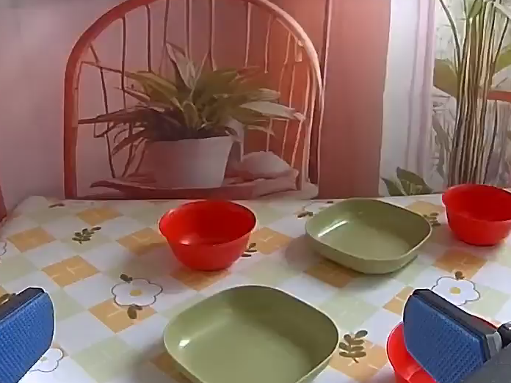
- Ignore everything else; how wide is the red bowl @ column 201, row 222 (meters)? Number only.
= 0.105
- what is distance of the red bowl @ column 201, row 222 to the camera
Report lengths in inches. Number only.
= 27.4
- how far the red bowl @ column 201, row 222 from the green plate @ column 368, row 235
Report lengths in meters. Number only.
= 0.219
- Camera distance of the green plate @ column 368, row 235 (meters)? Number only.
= 0.699
